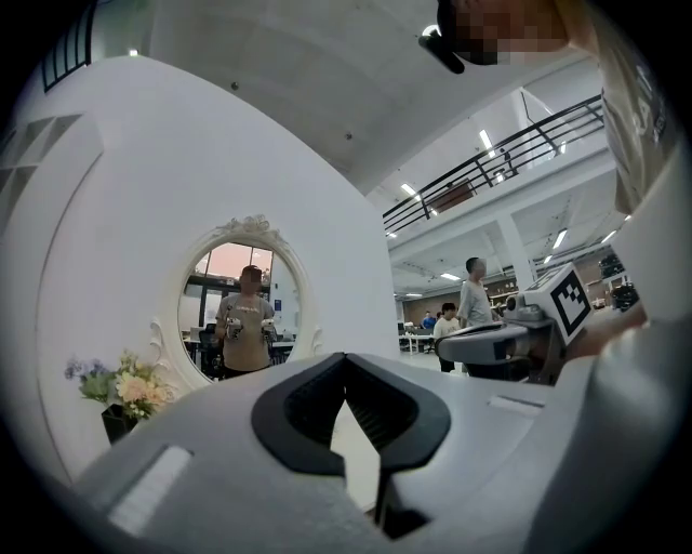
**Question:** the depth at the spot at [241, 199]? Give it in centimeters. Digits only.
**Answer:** 64

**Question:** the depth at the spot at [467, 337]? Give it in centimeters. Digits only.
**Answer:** 15

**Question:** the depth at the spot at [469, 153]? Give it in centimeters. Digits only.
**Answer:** 324

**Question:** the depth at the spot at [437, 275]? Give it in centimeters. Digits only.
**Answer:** 454

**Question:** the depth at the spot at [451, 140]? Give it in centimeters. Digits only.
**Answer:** 307

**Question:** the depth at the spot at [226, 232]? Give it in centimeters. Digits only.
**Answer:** 55

